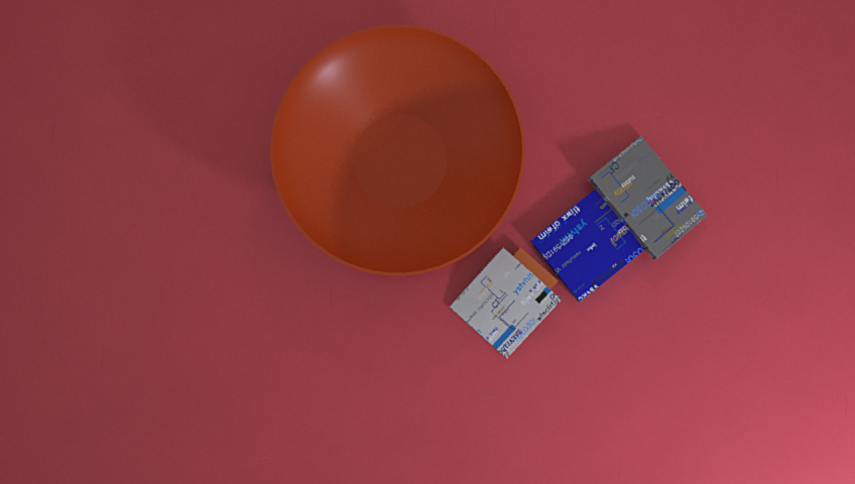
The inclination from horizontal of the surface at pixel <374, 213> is 33 degrees.
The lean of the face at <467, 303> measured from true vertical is 78 degrees.
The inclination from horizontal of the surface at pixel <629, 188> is 11 degrees.
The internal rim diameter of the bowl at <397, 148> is 23.5 cm.
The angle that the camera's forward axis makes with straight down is 5 degrees.
